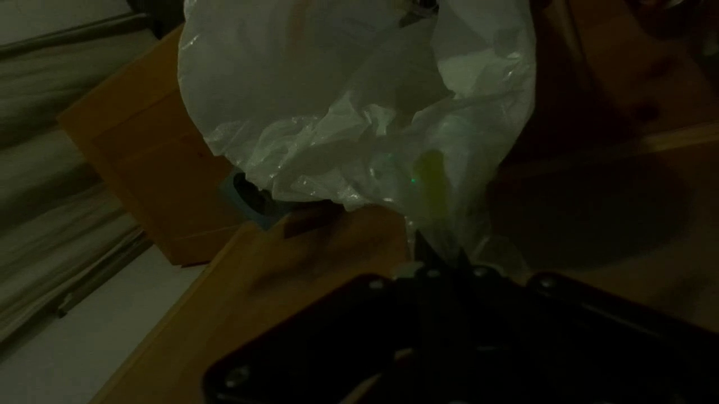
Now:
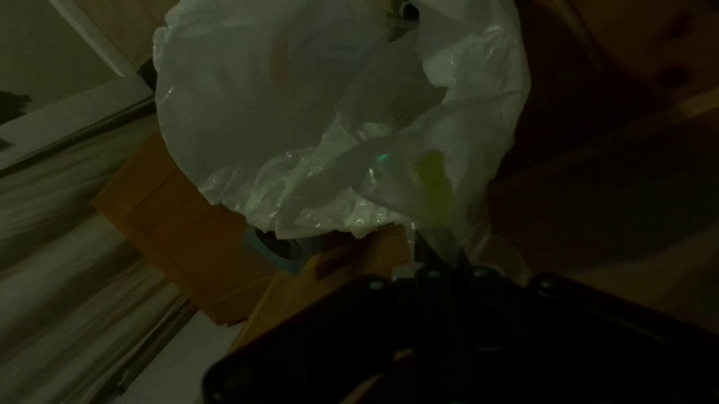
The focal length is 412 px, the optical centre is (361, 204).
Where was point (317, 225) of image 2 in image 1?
[312, 193]
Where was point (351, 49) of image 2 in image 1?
[367, 27]
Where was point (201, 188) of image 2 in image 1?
[206, 138]
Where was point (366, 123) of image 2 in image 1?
[372, 104]
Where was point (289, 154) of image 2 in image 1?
[294, 119]
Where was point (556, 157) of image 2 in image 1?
[530, 164]
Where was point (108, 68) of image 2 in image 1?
out of view
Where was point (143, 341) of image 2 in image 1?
[90, 268]
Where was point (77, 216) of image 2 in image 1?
[34, 128]
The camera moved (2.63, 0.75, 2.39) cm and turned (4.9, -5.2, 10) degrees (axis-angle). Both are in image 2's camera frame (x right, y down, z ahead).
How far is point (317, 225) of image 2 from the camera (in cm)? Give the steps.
In image 1: (312, 193)
Lens distortion: small
With the camera's turn undone = (312, 193) rotated by (-4.9, 5.2, -10) degrees = (351, 233)
Disparity in x = 351 - 317 = 34 px
Pixels from centre = 351 - 361 = -10 px
Depth = (focal length * move right - pixels from centre * move ahead) / disparity = (412 * 2.63 - (-10) * 2.39) / 34 = (1083.56 - (-23.9)) / 34 = 1107.46 / 34 = 32.6 cm
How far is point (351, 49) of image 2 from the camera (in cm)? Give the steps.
In image 1: (367, 27)
Lens distortion: small
With the camera's turn undone = (367, 27) rotated by (-4.9, 5.2, -10) degrees = (377, 65)
Disparity in x = 377 - 351 = 26 px
Pixels from centre = 377 - 361 = 16 px
Depth = (focal length * move right - pixels from centre * move ahead) / disparity = (412 * 2.63 - 16 * 2.39) / 26 = (1083.56 - 38.24) / 26 = 1045.32 / 26 = 40.2 cm
